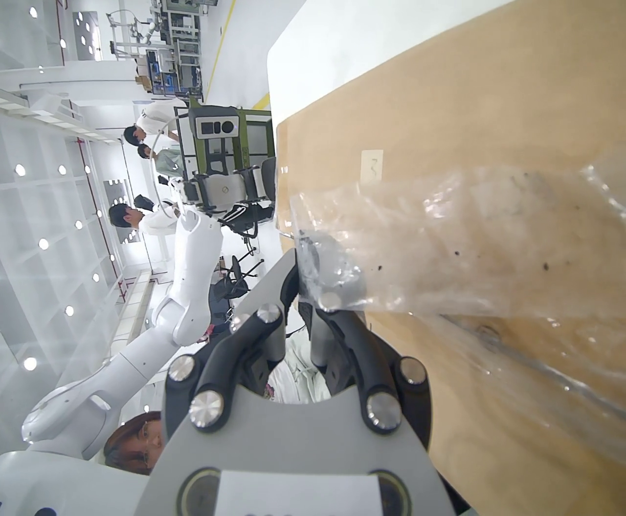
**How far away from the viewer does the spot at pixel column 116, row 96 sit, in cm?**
486.5

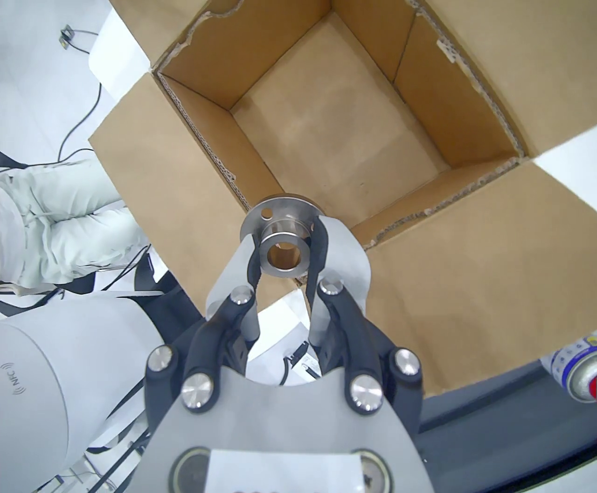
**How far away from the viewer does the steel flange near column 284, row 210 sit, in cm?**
12.0

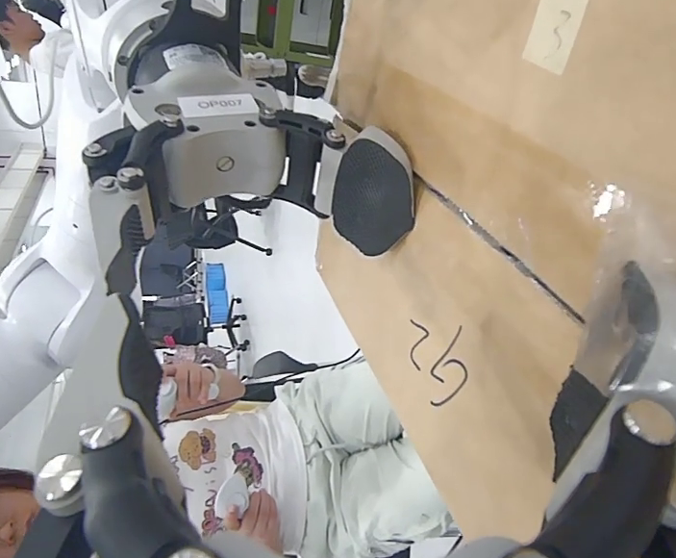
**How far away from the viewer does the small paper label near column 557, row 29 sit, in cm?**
11.8

